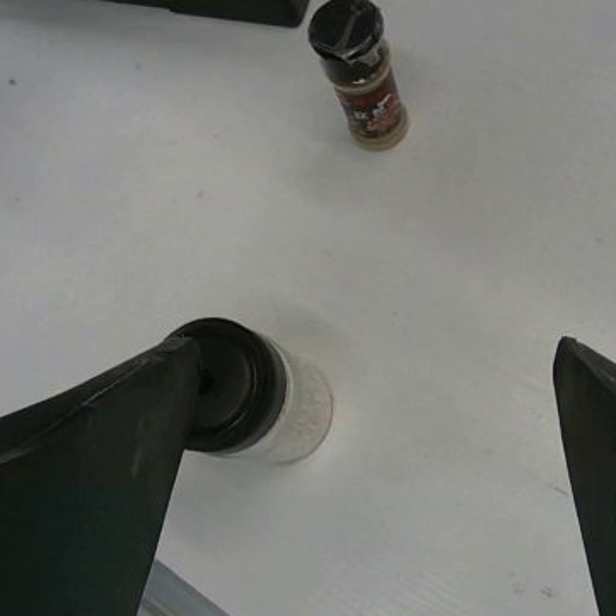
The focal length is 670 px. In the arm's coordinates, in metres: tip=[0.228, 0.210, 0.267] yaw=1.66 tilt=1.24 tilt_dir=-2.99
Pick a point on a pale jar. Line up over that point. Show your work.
Pale jar: at (256, 395)
Where the gripper would land: (464, 458)
Offset right in the picture ≈ -0.085 m
Offset up in the picture ≈ 0.019 m
Picture right, in the arm's axes = (cos(yaw), sin(yaw)) = (cos(1.66), sin(1.66)) = (-0.089, 0.996)
Picture up, in the arm's axes = (-sin(yaw), cos(yaw)) = (-0.996, -0.089)
Move = offset right × picture right + offset up × picture up = -0.085 × (-0.089, 0.996) + 0.019 × (-0.996, -0.089) = (-0.011, -0.086) m
Target = tip + move = (0.228, 0.210) + (-0.011, -0.086) = (0.217, 0.124) m
Length of the move = √((-0.011)² + (-0.086)²) = 0.087 m
Lined up before the move (within 0.02 m)? 0.087 ≥ 0.02, so no
